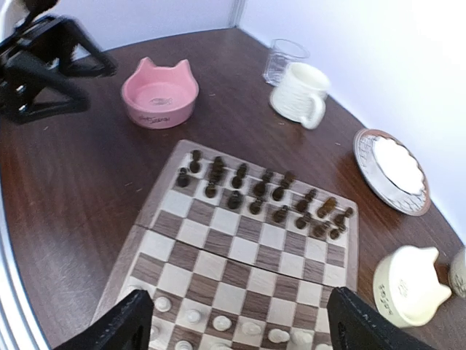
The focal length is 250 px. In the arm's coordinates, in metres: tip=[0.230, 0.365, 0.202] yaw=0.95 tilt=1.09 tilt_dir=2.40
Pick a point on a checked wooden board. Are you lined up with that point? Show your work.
Checked wooden board: pixel (219, 260)
Spot straight below the gripper: (204, 324)
Gap right in the picture ≈ 0.013 m
Gap up in the picture ≈ 0.072 m
Picture right, in the arm's axes = (cos(yaw), sin(yaw)) = (cos(0.95), sin(0.95)) = (0.582, 0.813)
Picture up, in the arm's axes = (-sin(yaw), cos(yaw)) = (-0.813, 0.582)
Move = gap right × picture right + gap up × picture up = 0.013 × (0.582, 0.813) + 0.072 × (-0.813, 0.582) = (-0.051, 0.052) m
Goal = tip + move = (0.230, 0.365) + (-0.051, 0.052) = (0.179, 0.417) m
Length of the move = √((-0.051)² + 0.052²) = 0.073 m
Lined up (within 0.02 m)? 0.073 ≥ 0.02, so no
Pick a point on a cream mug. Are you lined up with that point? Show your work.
Cream mug: pixel (298, 98)
Spot straight below the gripper: (204, 324)
Gap right in the picture ≈ 0.141 m
Gap up in the picture ≈ 0.358 m
Picture right, in the arm's axes = (cos(yaw), sin(yaw)) = (cos(0.95), sin(0.95)) = (0.582, 0.813)
Picture up, in the arm's axes = (-sin(yaw), cos(yaw)) = (-0.813, 0.582)
Move = gap right × picture right + gap up × picture up = 0.141 × (0.582, 0.813) + 0.358 × (-0.813, 0.582) = (-0.209, 0.323) m
Goal = tip + move = (0.230, 0.365) + (-0.209, 0.323) = (0.021, 0.688) m
Length of the move = √((-0.209)² + 0.323²) = 0.385 m
Lined up (within 0.02 m)? 0.385 ≥ 0.02, so no
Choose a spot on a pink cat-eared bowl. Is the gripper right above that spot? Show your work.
Pink cat-eared bowl: pixel (159, 95)
Spot straight below the gripper: (204, 324)
Gap right in the picture ≈ -0.109 m
Gap up in the picture ≈ 0.354 m
Picture right, in the arm's axes = (cos(yaw), sin(yaw)) = (cos(0.95), sin(0.95)) = (0.582, 0.813)
Picture up, in the arm's axes = (-sin(yaw), cos(yaw)) = (-0.813, 0.582)
Move = gap right × picture right + gap up × picture up = -0.109 × (0.582, 0.813) + 0.354 × (-0.813, 0.582) = (-0.351, 0.117) m
Goal = tip + move = (0.230, 0.365) + (-0.351, 0.117) = (-0.121, 0.482) m
Length of the move = √((-0.351)² + 0.117²) = 0.370 m
Lined up (within 0.02 m)? 0.370 ≥ 0.02, so no
